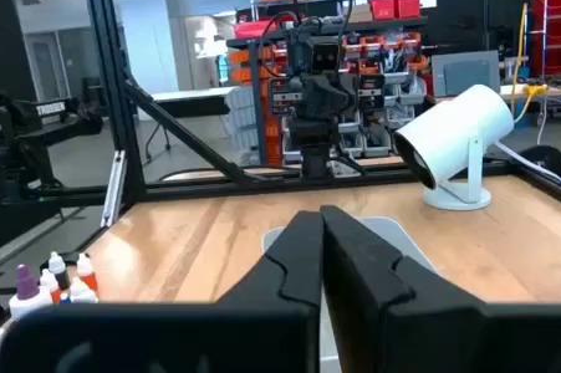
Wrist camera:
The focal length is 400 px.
What's the camera depth reading for the white cylinder seen at 432,138, in millimetres?
592

Report the depth value at the white cap seen at 56,261. Use millimetres.
498

Can you estimate how long the white cylinder seen at 432,138 is, in millimetres?
166

